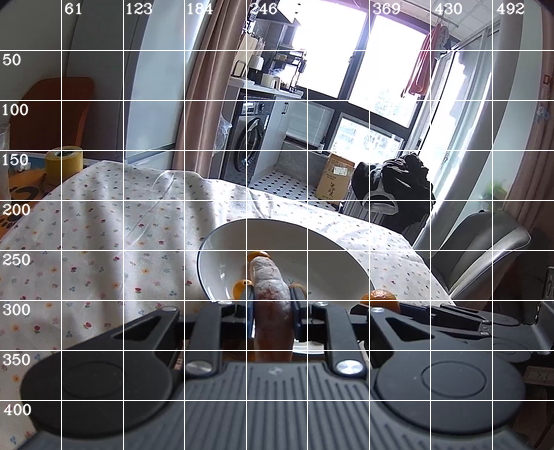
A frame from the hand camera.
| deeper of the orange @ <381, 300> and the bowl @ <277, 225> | the bowl |
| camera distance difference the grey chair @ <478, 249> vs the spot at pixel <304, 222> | 0.42 m |
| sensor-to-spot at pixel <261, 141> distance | 2.05 m |
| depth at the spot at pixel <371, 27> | 1.88 m |
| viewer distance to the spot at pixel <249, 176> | 2.13 m |
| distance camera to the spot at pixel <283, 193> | 2.33 m |
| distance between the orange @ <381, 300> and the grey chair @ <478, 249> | 1.08 m |
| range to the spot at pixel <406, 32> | 1.77 m |
